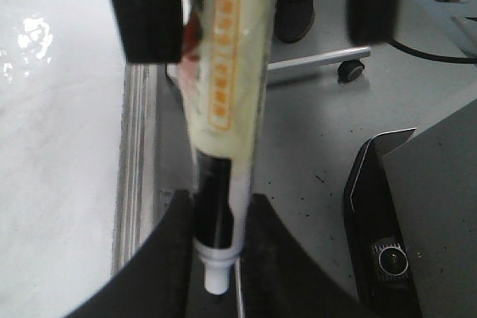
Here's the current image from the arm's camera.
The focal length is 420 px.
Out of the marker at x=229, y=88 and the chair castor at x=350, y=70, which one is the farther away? the chair castor
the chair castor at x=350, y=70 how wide approximately 6.7 cm
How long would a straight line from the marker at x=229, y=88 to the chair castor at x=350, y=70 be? approximately 104.3 cm
